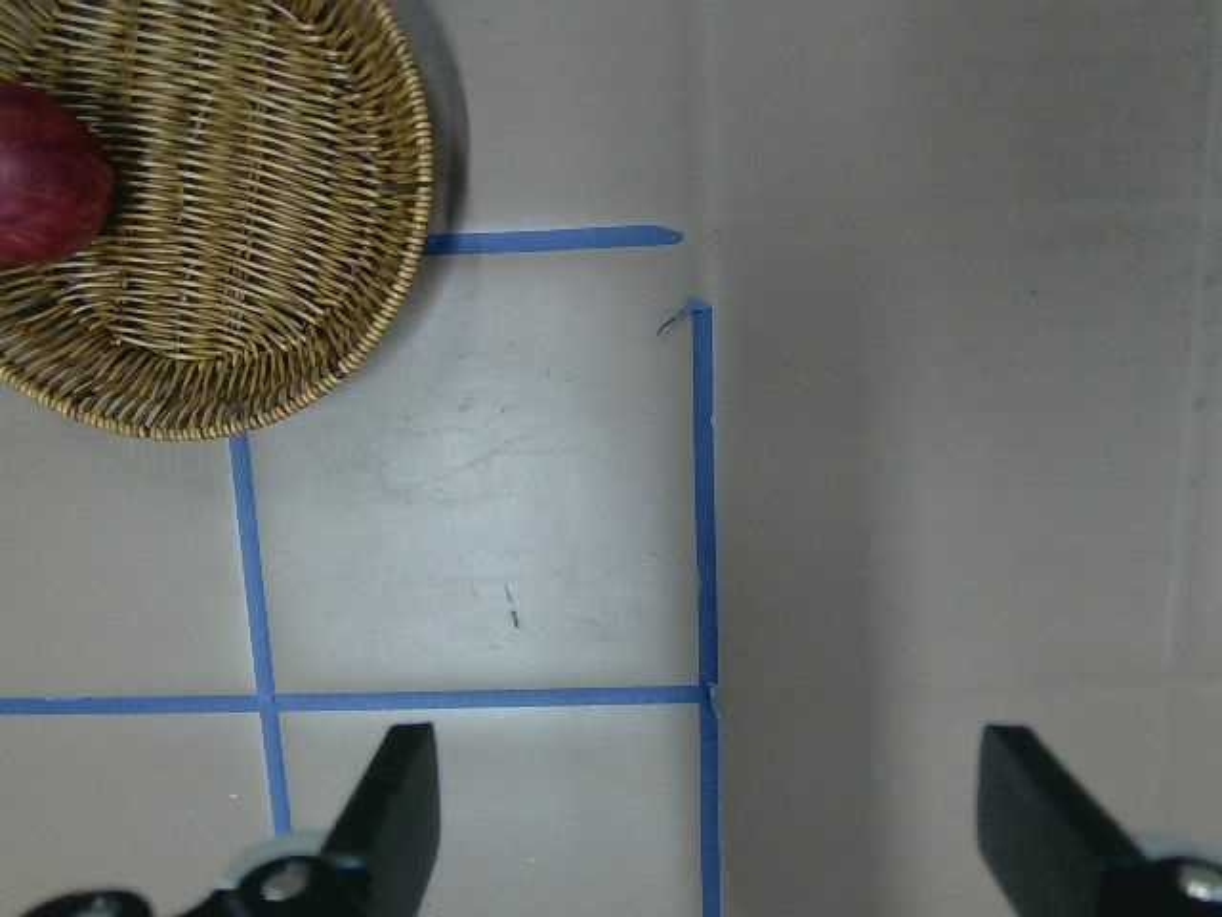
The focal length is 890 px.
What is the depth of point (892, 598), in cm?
45.5
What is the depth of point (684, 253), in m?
0.426
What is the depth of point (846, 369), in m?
0.434
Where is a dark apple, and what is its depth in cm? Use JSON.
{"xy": [42, 174], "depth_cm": 36.8}
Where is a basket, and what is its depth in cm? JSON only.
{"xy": [247, 232], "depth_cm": 42.6}
